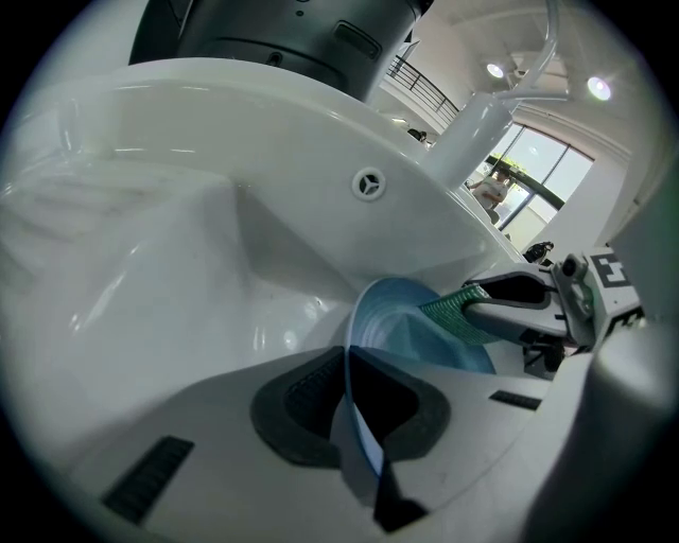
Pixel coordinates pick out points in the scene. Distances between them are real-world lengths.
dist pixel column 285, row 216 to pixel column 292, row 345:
10.9 centimeters
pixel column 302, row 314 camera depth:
14.5 centimeters
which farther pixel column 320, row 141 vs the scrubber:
the scrubber
